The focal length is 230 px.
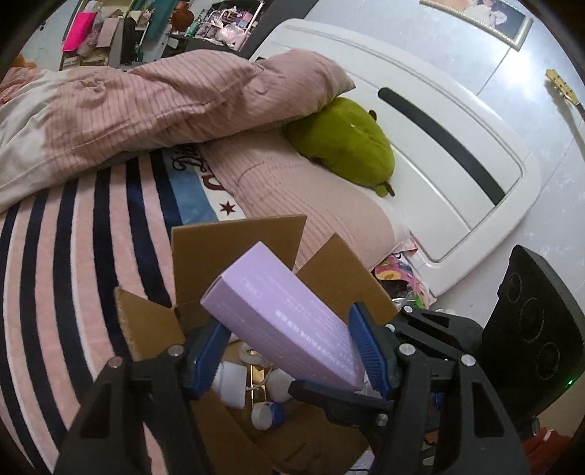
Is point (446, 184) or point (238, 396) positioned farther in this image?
point (446, 184)

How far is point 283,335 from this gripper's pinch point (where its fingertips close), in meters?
0.048

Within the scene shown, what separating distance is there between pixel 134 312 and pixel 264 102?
1.524 ft

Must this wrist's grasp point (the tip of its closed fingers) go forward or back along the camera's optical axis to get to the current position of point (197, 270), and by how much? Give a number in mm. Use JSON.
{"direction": "forward", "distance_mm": 28}

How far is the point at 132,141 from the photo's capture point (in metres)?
0.286

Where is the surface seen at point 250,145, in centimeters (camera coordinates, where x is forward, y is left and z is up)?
(48.6, 9.7, 24.1)

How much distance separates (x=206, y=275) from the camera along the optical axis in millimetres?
167

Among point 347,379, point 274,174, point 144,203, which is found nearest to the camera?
point 347,379

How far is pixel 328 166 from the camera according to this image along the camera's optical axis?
585 mm

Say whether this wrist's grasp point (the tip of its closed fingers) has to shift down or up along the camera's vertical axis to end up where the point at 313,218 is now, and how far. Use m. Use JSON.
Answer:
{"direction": "up", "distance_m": 0.085}

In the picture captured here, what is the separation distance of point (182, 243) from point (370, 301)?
16.7 centimetres

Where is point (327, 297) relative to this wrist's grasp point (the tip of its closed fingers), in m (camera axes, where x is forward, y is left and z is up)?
(0.093, -0.037, -0.017)

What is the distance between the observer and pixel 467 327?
0.124m

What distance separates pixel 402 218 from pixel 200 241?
621mm

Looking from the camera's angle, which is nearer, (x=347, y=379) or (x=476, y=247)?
(x=347, y=379)

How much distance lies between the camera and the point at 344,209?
43.9cm

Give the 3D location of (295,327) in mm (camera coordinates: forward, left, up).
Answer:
(88, -2, -33)

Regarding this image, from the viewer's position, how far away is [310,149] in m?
0.567

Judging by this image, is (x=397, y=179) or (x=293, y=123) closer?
(x=293, y=123)

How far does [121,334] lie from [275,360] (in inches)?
8.76

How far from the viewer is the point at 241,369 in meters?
0.218

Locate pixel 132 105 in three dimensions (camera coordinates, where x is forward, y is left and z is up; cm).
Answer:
(25.5, 27.4, 24.5)

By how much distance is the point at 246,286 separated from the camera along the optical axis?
86mm

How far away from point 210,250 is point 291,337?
102 millimetres

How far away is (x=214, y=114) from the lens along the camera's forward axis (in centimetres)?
38.7

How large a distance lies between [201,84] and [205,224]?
32.7 cm

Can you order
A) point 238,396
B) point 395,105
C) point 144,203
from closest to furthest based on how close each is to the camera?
1. point 238,396
2. point 144,203
3. point 395,105
